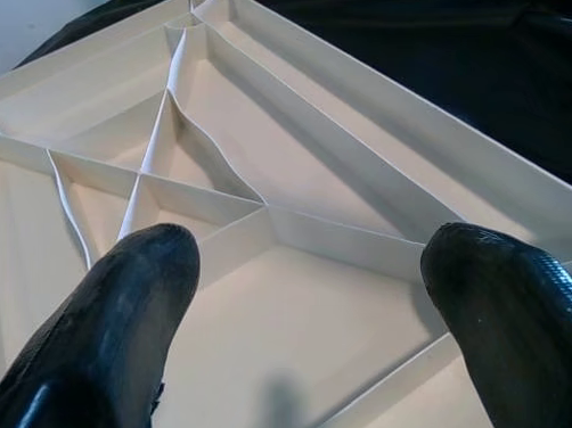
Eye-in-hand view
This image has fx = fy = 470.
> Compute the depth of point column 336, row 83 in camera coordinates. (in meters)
0.281 meters.
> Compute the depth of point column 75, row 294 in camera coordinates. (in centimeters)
It's about 7.2 centimeters away.
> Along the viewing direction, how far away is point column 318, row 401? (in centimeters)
It's about 16.4 centimeters away.
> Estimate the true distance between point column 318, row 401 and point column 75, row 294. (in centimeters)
Approximately 11.5 centimeters.
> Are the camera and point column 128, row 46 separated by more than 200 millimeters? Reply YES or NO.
YES
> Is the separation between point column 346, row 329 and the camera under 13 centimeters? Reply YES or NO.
NO
